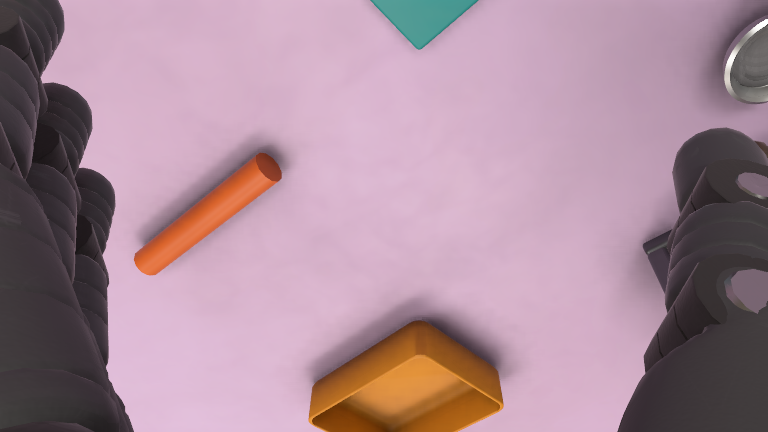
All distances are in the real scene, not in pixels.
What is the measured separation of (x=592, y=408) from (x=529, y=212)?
9.62 inches

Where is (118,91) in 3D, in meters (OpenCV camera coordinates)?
(-0.145, -0.068, 0.319)

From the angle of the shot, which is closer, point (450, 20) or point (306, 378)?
point (450, 20)

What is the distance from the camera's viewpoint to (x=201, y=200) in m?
0.355

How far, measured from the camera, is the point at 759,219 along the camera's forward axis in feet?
0.340

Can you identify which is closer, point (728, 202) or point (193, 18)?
point (728, 202)

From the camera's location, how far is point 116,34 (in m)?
0.298

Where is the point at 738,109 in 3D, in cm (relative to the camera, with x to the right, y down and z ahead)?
(19.5, -5.9, 32.3)

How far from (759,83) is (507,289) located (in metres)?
0.199

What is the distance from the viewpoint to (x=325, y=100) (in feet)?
1.056

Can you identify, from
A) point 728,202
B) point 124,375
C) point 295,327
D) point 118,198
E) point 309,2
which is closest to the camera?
point 728,202

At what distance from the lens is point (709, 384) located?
0.248 feet

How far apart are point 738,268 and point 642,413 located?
0.106 ft

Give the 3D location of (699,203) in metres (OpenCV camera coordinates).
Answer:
(0.062, -0.002, 0.115)

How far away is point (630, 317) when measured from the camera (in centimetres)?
43.8

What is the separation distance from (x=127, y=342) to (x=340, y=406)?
0.182m

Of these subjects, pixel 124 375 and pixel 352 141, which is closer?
pixel 352 141

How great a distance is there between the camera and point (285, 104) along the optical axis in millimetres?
324

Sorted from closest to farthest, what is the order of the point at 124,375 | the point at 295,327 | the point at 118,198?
the point at 118,198 < the point at 295,327 < the point at 124,375

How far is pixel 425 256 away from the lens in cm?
39.9

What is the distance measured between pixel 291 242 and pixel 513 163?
0.153 m

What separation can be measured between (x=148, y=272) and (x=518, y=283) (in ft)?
0.825

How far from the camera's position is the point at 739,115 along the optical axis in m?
0.326
